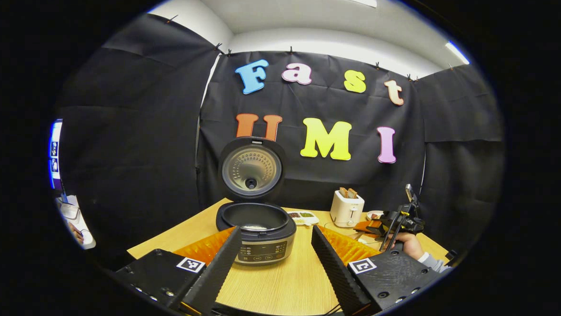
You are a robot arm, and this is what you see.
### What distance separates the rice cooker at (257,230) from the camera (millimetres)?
About 310 mm

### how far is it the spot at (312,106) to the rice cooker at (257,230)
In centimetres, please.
About 89.2 cm

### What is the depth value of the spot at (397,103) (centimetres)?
About 82.6 cm

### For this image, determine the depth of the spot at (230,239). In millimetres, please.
About 107 mm

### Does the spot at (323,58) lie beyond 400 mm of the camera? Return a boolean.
True

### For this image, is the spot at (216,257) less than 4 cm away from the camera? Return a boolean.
False

